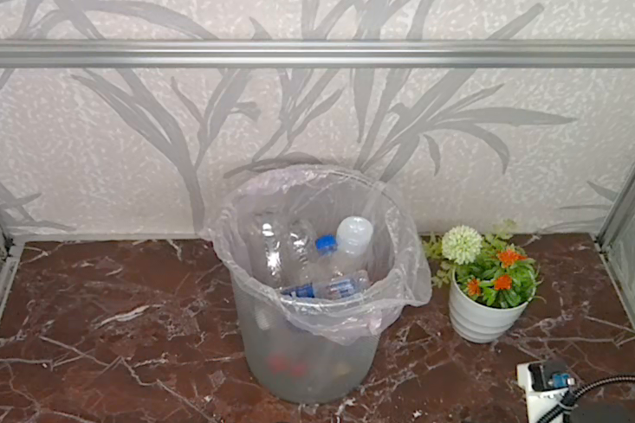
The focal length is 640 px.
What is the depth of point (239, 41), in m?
0.959
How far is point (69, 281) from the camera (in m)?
1.173
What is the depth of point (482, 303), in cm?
99.0
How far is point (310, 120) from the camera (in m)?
1.082
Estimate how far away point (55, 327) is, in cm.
110.5
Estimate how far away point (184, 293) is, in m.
1.153
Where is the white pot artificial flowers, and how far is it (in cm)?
(493, 281), 97.3 cm
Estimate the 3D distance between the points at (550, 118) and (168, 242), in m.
0.718
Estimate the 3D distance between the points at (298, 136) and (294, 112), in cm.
4.9
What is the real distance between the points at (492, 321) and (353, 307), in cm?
35.3
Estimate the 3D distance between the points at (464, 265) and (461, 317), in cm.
8.6
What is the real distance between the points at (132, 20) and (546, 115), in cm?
68.5
